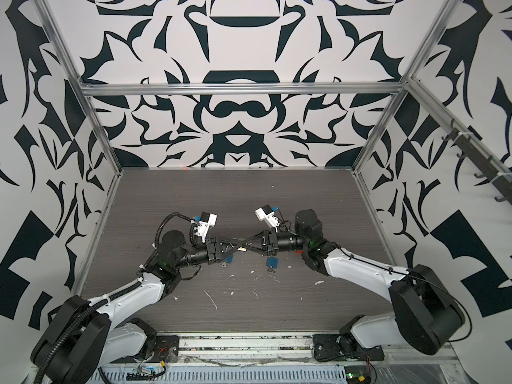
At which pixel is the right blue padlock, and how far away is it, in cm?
(272, 262), 94.1 cm
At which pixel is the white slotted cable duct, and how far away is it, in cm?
(214, 373), 71.9 cm
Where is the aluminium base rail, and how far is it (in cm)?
(194, 349), 76.6 cm
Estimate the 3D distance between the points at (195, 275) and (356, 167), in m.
0.995
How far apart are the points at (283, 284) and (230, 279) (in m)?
0.184
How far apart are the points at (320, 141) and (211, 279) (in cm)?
80.3
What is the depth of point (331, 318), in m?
0.819
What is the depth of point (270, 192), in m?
1.163
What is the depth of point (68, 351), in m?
0.422
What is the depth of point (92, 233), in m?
1.067
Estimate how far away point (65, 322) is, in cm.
43.3
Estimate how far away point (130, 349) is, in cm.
60.7
